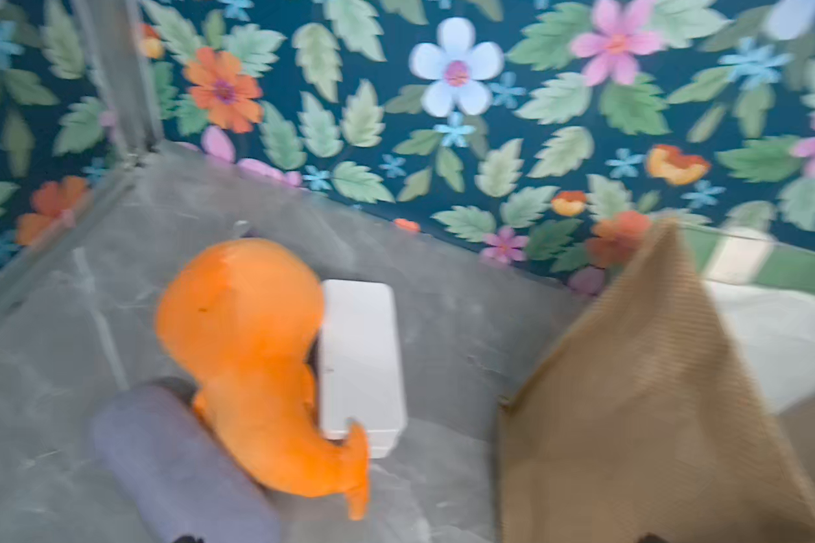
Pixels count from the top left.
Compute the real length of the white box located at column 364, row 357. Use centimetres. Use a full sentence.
At its longest, the white box located at column 364, row 357 measures roughly 12.9cm.
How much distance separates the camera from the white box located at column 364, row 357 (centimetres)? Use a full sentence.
Seen from the camera, the white box located at column 364, row 357 lies at a depth of 36.5cm.
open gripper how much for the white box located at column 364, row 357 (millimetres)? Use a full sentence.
The width across the white box located at column 364, row 357 works out to 70mm.
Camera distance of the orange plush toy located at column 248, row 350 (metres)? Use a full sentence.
The camera sees the orange plush toy located at column 248, row 350 at a depth of 0.315m.
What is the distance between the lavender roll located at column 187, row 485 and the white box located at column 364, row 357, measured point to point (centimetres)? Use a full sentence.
The estimated distance from the white box located at column 364, row 357 to the lavender roll located at column 187, row 485 is 14.9cm.
